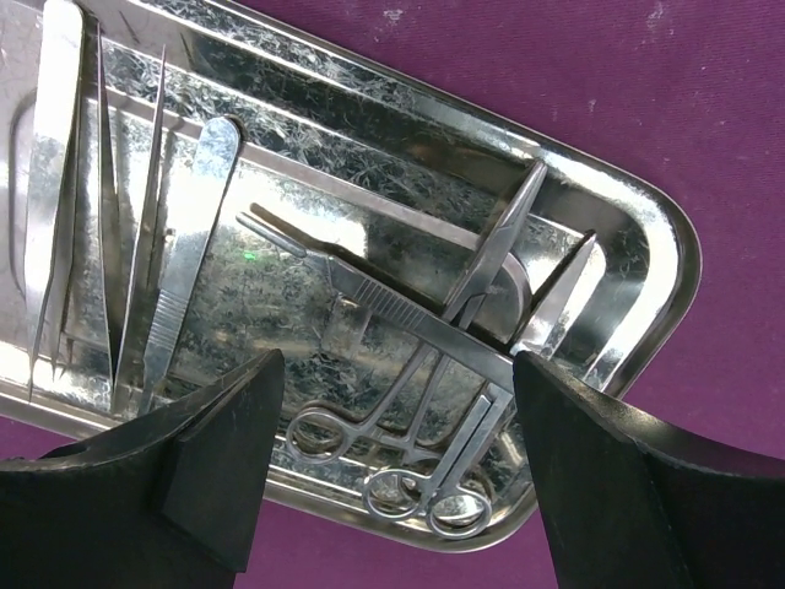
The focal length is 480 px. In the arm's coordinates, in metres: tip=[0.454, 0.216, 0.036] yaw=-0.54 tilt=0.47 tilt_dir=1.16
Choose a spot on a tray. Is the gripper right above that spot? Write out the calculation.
Tray: at (394, 171)
Going straight down, the gripper lands at: (402, 332)
Offset right in the picture ≈ -0.002 m
Offset up in the picture ≈ 0.055 m
Picture right, in the arm's axes = (cos(yaw), sin(yaw)) = (cos(-0.54), sin(-0.54)) = (0.858, -0.514)
Picture up, in the arm's axes = (-sin(yaw), cos(yaw)) = (0.514, 0.858)
Move = offset right · picture right + offset up · picture up = -0.002 · (0.858, -0.514) + 0.055 · (0.514, 0.858) = (0.027, 0.048) m
Goal = tip + move = (0.454, 0.216) + (0.027, 0.048) = (0.481, 0.264) m
Distance to move = √(0.027² + 0.048²) = 0.055 m
Lined up (within 0.02 m)? 0.055 ≥ 0.02, so no
